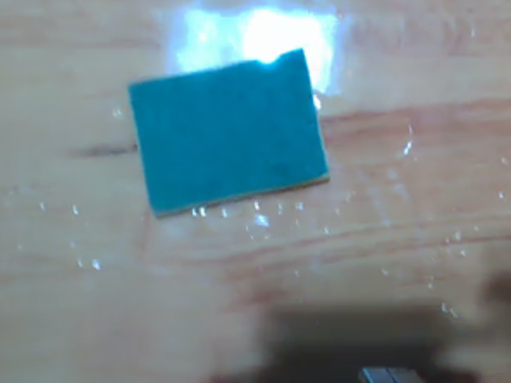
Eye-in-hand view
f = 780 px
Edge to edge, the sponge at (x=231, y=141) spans 93 mm.
